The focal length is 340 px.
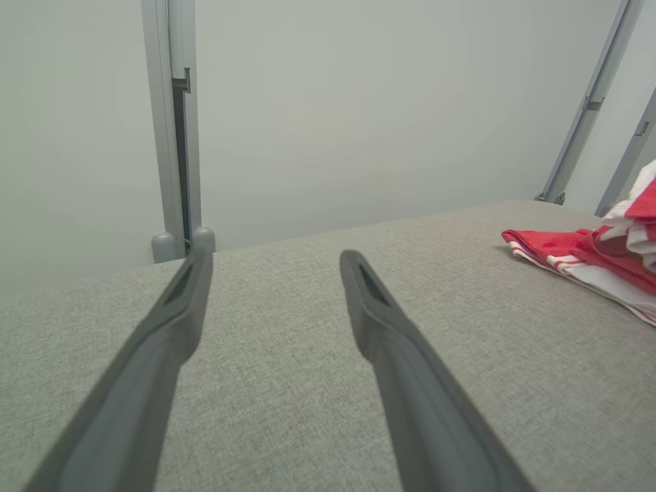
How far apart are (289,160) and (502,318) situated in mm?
454

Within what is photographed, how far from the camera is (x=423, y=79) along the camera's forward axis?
26.52 inches

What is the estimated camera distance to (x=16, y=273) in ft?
1.50

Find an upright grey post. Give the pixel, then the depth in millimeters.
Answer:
(177, 137), 500 millimeters

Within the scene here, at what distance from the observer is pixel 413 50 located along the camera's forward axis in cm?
63.0

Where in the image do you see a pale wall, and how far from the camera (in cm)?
[395,102], 66.8 cm

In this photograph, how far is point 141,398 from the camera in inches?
2.31

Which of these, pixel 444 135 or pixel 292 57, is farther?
pixel 444 135

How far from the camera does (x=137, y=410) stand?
0.187 feet

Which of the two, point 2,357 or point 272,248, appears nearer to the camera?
point 2,357

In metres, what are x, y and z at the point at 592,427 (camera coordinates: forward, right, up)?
(0.186, 0.134, -0.093)

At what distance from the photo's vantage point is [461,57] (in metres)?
0.69

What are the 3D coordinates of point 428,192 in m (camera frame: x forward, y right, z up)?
(0.849, 0.241, 0.131)

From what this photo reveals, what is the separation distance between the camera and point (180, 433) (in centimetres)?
14.9

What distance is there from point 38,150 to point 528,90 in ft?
3.29

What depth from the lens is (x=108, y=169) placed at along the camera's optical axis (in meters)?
0.46

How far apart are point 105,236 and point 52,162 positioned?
135 millimetres

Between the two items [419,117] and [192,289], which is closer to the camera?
[192,289]

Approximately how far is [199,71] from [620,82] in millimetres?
1093
